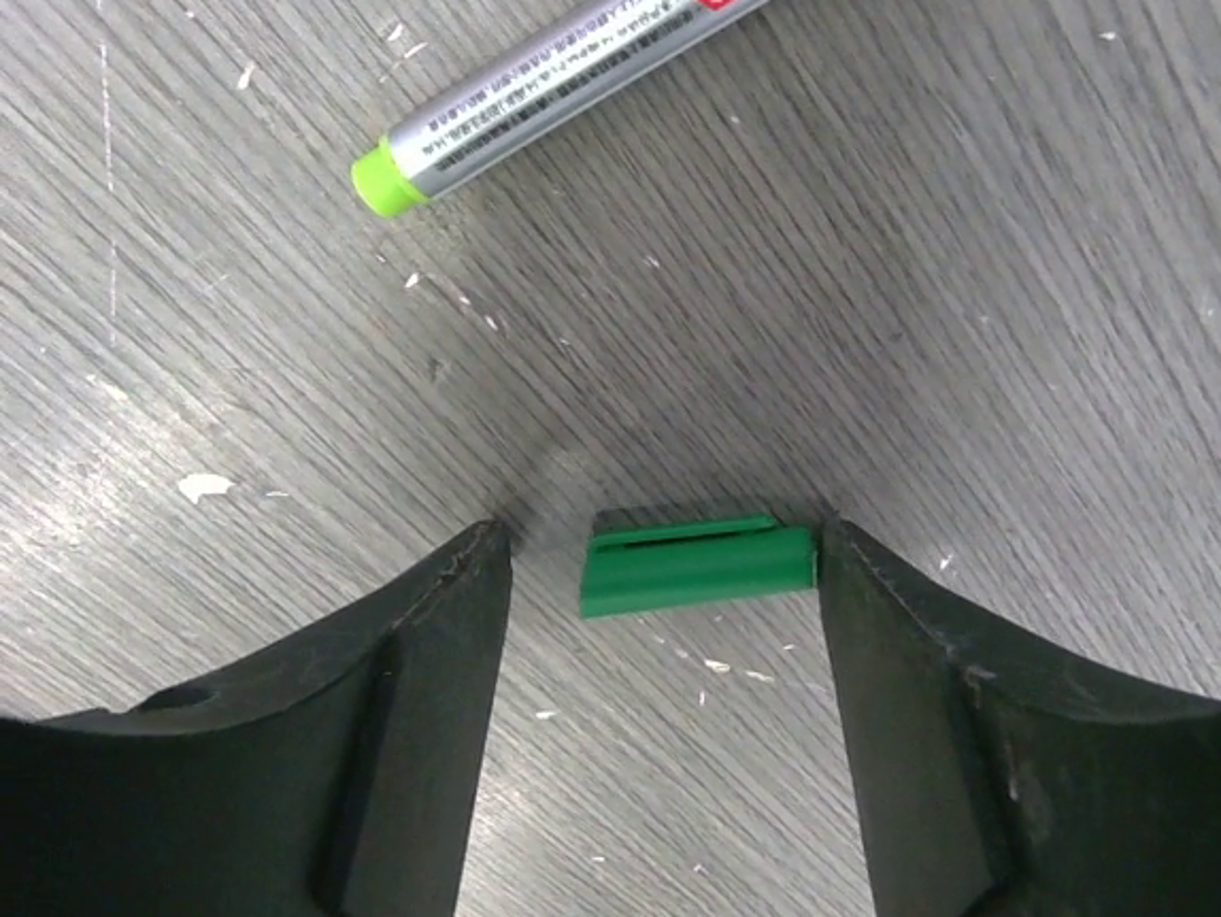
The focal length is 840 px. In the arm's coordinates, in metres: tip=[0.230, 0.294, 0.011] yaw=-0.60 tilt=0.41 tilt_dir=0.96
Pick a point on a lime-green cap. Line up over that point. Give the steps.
Lime-green cap: at (375, 175)
Going straight down, the gripper lands at: (657, 529)
Offset right in the picture ≈ -0.036 m
Offset up in the picture ≈ 0.064 m
Picture right, in the arm's axes = (cos(yaw), sin(yaw)) = (cos(-0.60), sin(-0.60)) = (0.825, -0.565)
Picture up, in the arm's axes = (-sin(yaw), cos(yaw)) = (0.565, 0.825)
Move = offset right × picture right + offset up × picture up = -0.036 × (0.825, -0.565) + 0.064 × (0.565, 0.825) = (0.006, 0.073) m
Goal = tip + move = (0.230, 0.294) + (0.006, 0.073) = (0.236, 0.367) m
Length of the move = √(0.006² + 0.073²) = 0.073 m
Already lined up (within 0.02 m)? 0.073 ≥ 0.02, so no
